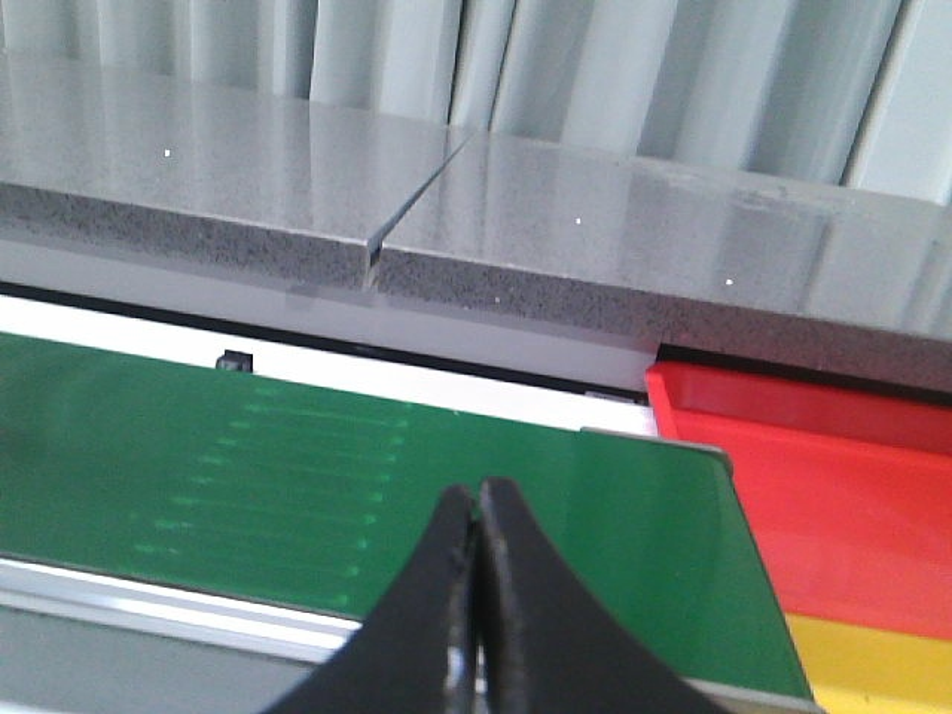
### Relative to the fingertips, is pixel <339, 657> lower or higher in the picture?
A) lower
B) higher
A)

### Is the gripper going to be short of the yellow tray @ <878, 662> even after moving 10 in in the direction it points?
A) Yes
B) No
B)

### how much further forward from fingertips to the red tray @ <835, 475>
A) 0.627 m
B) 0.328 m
B)

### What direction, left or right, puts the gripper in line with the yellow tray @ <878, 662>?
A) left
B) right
B)

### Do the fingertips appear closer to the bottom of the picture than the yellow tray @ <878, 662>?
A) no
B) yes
A)

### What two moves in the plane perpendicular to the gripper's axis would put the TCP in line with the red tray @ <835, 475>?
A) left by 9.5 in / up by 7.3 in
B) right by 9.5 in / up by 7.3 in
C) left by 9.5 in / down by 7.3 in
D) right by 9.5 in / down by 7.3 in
D)

